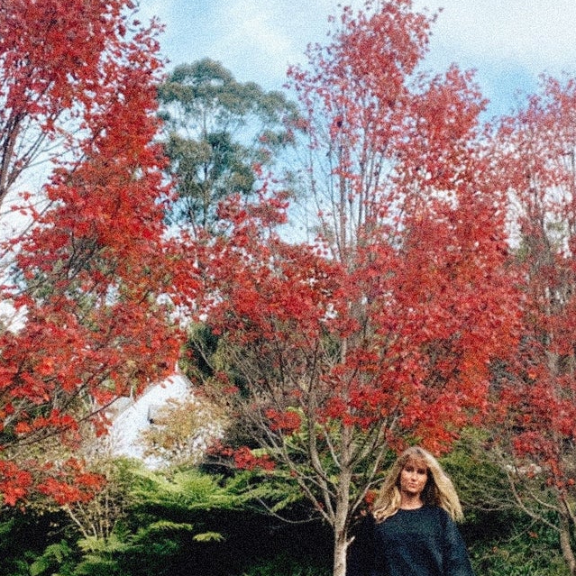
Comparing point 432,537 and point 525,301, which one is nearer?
point 432,537

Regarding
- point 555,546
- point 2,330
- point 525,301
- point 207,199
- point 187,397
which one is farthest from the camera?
point 207,199

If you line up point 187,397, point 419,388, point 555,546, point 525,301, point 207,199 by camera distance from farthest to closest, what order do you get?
1. point 207,199
2. point 187,397
3. point 555,546
4. point 525,301
5. point 419,388

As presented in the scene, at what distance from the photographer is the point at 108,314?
1031cm

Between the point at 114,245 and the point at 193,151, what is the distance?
1295 inches

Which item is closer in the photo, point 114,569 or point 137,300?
point 137,300

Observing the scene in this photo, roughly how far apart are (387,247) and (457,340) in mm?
1462

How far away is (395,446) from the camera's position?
1424 centimetres

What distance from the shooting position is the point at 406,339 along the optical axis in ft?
42.0

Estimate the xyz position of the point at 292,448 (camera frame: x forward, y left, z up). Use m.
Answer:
(15.65, -0.07, -2.30)

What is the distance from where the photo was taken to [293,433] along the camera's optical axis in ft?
48.5

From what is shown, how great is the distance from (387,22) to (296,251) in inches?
125

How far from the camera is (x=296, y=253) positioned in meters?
13.4

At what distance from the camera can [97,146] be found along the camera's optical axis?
10.3 metres

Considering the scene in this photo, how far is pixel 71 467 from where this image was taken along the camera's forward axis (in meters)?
10.6

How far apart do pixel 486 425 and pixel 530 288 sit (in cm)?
255

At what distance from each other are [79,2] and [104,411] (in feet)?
13.0

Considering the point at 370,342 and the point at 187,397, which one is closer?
the point at 370,342

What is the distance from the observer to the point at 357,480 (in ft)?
56.6

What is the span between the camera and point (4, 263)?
34.0 ft

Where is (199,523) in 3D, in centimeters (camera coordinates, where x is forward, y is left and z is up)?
(2131, 172, -459)

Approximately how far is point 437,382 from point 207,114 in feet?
108

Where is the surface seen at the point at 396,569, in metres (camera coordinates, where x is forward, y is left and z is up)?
(5.50, -0.55, -1.42)
